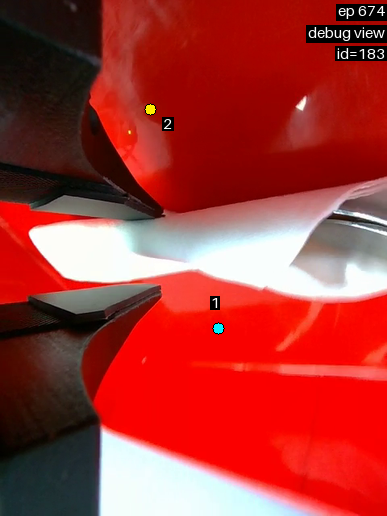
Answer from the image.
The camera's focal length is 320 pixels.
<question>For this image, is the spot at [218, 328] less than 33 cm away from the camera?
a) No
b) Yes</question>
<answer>b</answer>
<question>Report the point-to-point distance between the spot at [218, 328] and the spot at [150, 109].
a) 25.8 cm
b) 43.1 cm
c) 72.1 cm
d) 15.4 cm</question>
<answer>d</answer>
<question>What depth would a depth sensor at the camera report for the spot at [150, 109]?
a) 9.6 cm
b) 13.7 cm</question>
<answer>b</answer>
